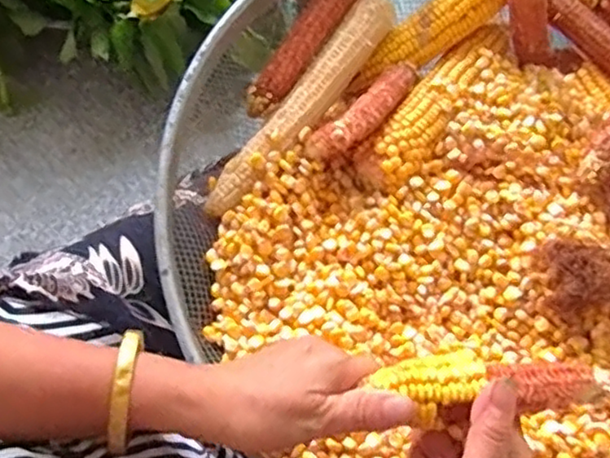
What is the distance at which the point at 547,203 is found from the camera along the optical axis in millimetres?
489

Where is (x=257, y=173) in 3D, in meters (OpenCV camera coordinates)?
(-0.035, -0.042, 0.481)

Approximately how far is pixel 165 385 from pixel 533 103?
14.57 inches

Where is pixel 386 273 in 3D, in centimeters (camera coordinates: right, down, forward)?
(6.0, 3.3, 47.5)

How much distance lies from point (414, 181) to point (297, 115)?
103 mm

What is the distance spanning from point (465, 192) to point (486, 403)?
20.3 centimetres

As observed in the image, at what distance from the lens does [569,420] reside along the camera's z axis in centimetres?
43.1

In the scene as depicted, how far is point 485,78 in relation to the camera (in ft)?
1.750

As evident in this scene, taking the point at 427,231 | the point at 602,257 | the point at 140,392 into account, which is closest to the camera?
the point at 140,392

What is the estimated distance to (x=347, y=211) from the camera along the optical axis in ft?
1.655

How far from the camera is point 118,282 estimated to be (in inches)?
18.36

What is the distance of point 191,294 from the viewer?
17.85 inches

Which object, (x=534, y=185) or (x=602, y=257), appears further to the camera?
(x=534, y=185)

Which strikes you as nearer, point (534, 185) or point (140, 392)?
point (140, 392)

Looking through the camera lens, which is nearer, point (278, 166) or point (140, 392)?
point (140, 392)

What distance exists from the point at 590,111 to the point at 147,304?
0.382 metres

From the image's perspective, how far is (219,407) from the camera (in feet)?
1.057

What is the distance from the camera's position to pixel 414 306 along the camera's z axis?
47.1cm

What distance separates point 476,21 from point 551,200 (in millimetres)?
166

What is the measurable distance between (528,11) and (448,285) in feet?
0.767

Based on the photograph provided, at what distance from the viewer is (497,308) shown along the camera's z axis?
474mm

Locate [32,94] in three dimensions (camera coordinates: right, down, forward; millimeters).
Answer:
(-406, -200, 961)

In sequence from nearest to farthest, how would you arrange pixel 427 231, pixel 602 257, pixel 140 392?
pixel 140 392, pixel 602 257, pixel 427 231
